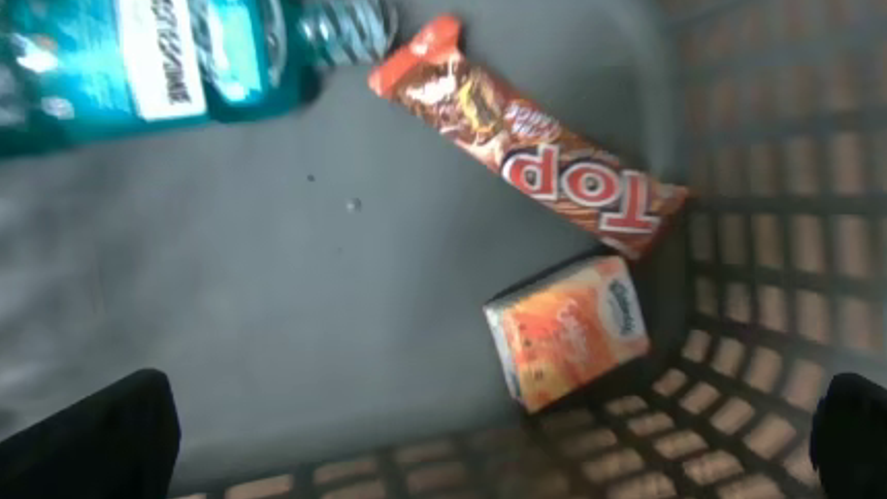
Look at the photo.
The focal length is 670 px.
### fingers to the teal bottle at (116, 48) how far
(Unit: m)
0.236

### fingers to the red candy bar wrapper at (529, 163) how far
(Unit: m)
0.243

